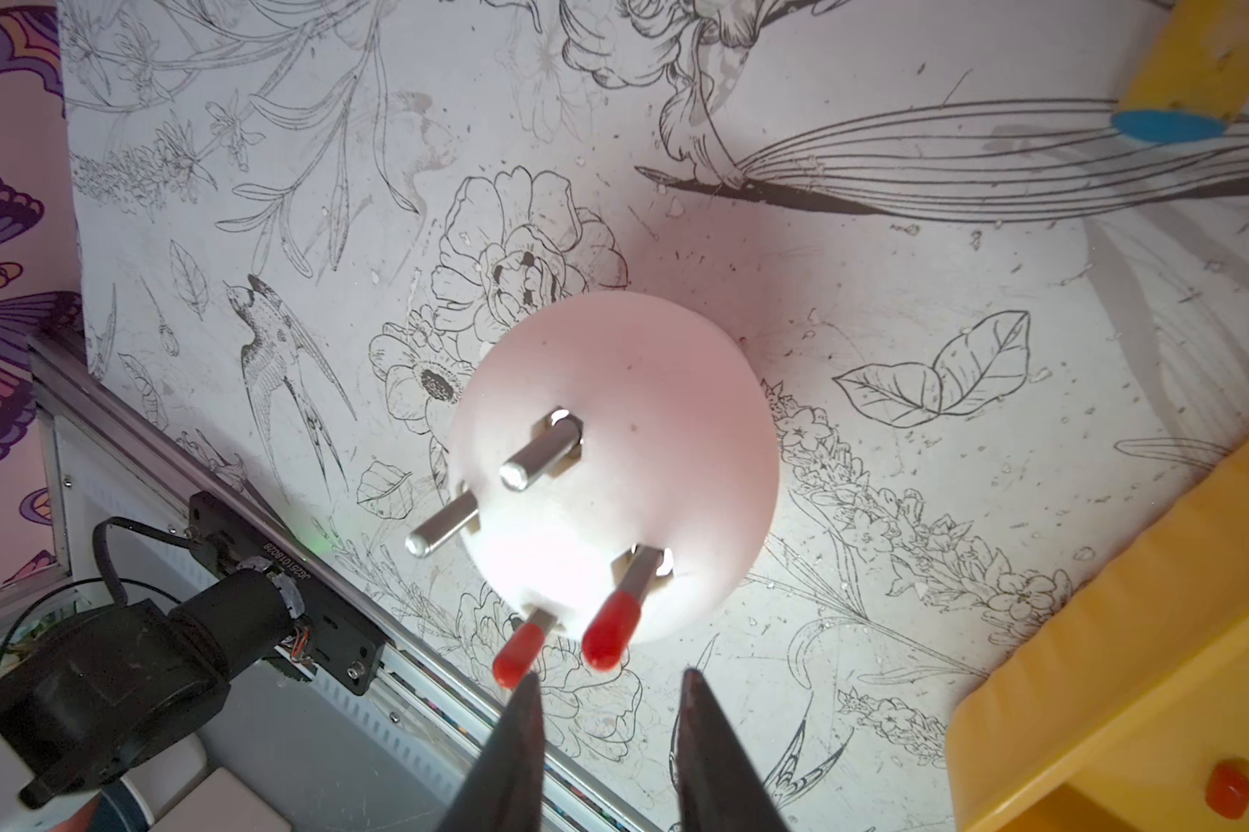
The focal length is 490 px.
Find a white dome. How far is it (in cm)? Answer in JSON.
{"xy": [624, 421], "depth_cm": 12.8}
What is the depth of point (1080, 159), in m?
0.16
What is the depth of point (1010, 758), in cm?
17.4
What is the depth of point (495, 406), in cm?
14.1
